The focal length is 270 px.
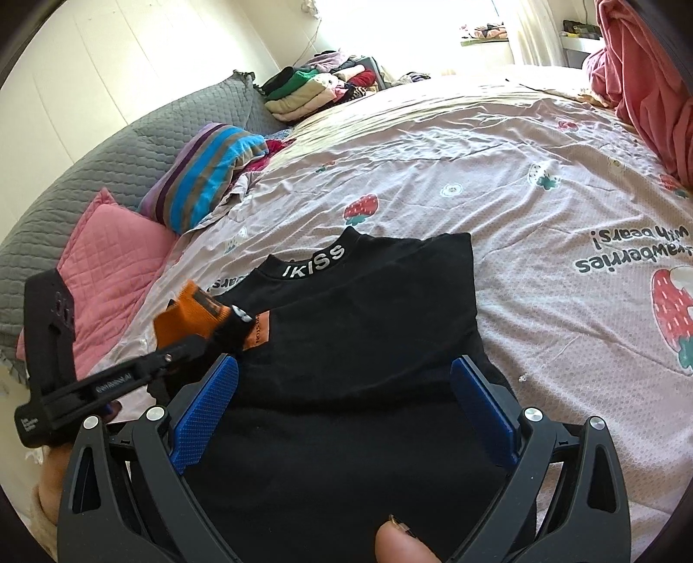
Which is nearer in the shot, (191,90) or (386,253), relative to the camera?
(386,253)

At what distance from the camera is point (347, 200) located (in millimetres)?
448

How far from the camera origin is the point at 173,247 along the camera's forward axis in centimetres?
75.7

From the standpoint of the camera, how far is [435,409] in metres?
0.17

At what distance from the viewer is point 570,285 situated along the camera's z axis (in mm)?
177

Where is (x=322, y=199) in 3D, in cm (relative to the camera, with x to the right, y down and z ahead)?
(-4.2, -16.1, 48.6)

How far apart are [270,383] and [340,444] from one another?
0.09 metres

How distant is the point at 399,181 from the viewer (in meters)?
0.42

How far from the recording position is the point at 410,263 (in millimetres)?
269

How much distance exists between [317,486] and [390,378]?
102 millimetres

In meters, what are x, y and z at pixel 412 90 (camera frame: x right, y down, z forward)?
(0.341, -0.967, 1.032)

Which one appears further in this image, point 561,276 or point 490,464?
point 561,276

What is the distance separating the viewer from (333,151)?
2.047 feet

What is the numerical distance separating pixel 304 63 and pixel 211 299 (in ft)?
8.89

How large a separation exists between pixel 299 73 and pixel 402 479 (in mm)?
2041

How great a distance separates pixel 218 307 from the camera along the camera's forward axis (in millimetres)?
202

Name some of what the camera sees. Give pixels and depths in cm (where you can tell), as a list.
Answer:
- pink pillow [108, 260]
- strawberry-print sheet [520, 173]: 30.1 cm
- striped pillow [204, 173]: 77.8 cm
- grey quilted headboard [108, 152]

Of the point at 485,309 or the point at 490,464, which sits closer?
the point at 490,464
